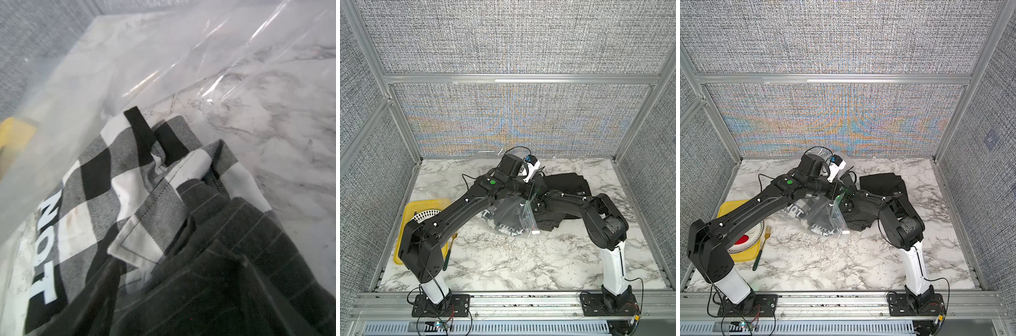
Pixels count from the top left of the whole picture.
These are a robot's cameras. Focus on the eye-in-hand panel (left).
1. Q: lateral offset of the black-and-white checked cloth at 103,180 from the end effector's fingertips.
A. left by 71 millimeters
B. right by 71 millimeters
A
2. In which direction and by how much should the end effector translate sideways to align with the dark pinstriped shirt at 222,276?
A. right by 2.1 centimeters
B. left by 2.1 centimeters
A
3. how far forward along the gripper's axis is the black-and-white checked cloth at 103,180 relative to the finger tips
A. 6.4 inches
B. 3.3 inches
B
